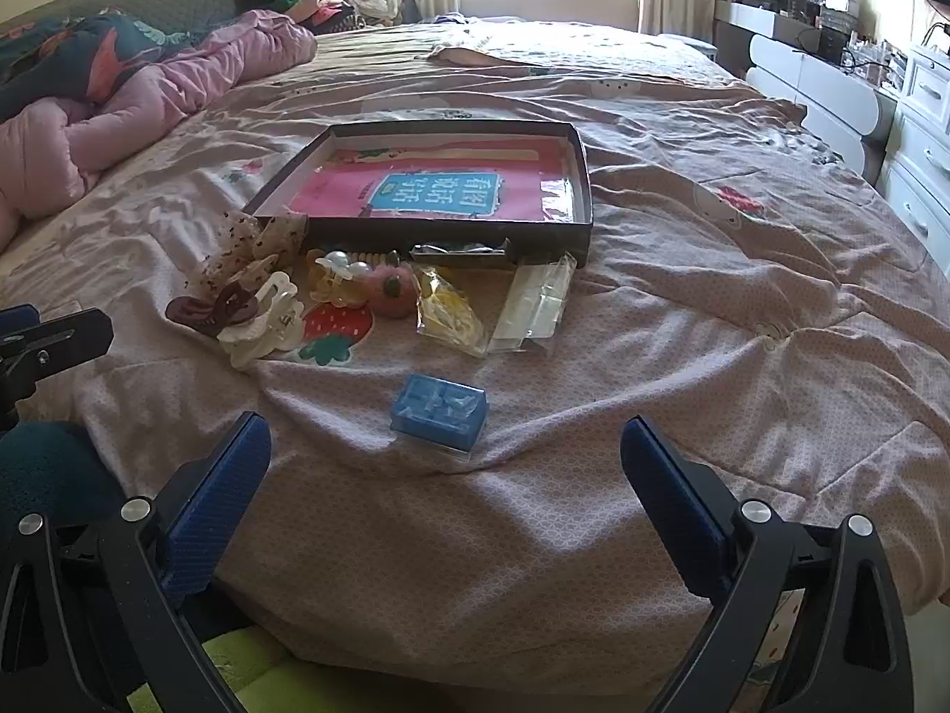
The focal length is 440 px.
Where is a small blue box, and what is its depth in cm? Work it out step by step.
Pixel: (435, 410)
Opposite edges: (398, 396), (482, 424)
Apparent size = sqrt((482 - 398)^2 + (424 - 396)^2) = 89 px
Actual size: about 4.4 cm
Depth = focal length * actual size / apparent size = 440 * 4.4 / 89 = 21.8 cm
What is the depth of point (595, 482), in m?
0.187
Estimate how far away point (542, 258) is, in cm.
31.1
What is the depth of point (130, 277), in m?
0.350
